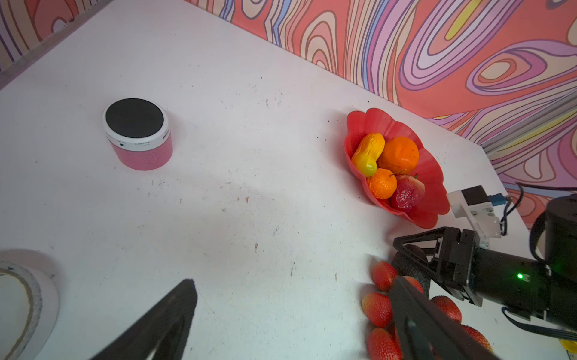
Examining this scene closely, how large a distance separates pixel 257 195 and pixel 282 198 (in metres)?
0.040

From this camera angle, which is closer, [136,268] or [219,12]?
[136,268]

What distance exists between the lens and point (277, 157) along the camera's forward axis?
0.347m

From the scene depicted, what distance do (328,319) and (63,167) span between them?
35.0 cm

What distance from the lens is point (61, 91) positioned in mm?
258

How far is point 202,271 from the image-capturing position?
228mm

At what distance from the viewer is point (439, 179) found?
1.422 ft

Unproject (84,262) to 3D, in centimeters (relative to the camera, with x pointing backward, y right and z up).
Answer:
(-19.4, -19.8, -7.7)

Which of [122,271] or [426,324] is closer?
[426,324]

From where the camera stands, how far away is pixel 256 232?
0.895 feet

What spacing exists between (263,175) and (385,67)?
0.508 metres

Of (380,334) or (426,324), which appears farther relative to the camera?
(380,334)

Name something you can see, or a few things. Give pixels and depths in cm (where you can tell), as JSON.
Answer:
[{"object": "red scalloped fruit bowl", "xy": [433, 174], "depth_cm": 44.4}, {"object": "tape roll", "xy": [18, 305]}, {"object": "dark oval fruit", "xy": [403, 263], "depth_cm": 30.7}]

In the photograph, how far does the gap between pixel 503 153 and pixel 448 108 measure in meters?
0.298

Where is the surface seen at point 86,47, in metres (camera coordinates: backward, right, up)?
(-0.301, -0.304, 0.182)

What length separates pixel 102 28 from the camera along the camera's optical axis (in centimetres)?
32.9

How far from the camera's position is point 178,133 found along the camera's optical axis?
296mm

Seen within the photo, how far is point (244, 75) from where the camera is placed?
1.354 ft
